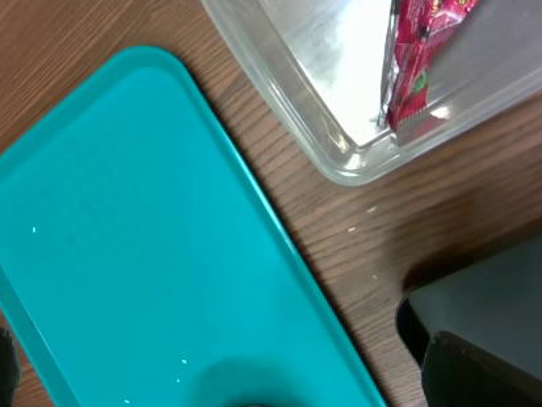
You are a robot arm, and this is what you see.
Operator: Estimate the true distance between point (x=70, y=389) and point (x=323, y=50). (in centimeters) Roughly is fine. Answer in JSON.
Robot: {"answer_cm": 41}
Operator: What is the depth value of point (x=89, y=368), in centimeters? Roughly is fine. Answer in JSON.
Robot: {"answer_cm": 41}
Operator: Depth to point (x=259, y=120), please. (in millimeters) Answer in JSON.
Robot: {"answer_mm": 330}
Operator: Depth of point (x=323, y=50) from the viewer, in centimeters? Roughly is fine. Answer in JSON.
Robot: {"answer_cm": 31}
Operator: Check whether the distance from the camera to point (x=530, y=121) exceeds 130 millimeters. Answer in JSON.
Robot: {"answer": true}
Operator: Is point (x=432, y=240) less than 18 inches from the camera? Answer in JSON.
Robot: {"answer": true}
